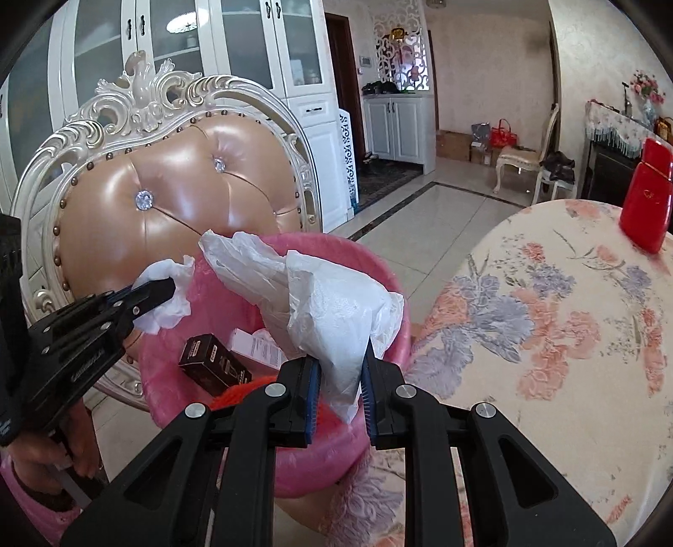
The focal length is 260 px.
What distance separates the spot at 279,117 from the camera (cm)? Format: JSON
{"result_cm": 41.2}
The spot at 387,157 vs the spot at 253,422: how much deeper into the scene is the first (cm)? Format: JSON
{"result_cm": 296.5}
Depth of the spot at 365,155 from the viewer (cm)? Format: JSON
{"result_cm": 303.7}
i need the depth for the spot at 505,364
[cm] Format: JSON
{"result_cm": 17.4}
What's the depth of the spot at 485,213 in this frame (cm)? Format: JSON
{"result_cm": 198.2}
